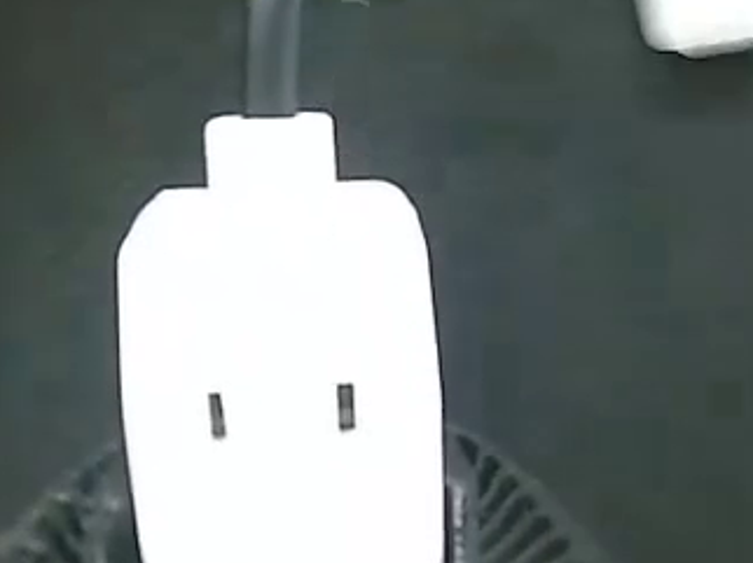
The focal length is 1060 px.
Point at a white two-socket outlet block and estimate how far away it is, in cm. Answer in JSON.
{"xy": [281, 370], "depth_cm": 11.3}
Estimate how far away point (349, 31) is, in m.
0.193
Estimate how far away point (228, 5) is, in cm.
18.8
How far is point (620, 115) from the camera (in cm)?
20.7
